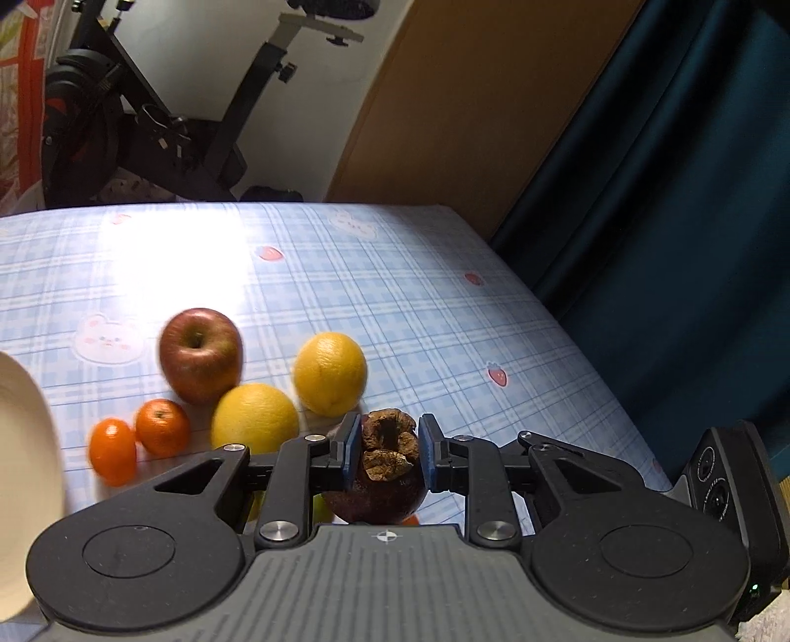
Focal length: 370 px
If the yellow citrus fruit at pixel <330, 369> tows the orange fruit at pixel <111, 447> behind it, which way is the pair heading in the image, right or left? right
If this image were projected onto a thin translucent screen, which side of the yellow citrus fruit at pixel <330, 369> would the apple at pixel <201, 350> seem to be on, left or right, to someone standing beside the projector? left
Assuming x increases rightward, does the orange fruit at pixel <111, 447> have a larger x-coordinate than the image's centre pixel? no
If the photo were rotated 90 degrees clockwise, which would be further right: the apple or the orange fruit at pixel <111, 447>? the apple
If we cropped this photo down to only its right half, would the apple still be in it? no
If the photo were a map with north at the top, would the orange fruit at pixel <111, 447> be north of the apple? no
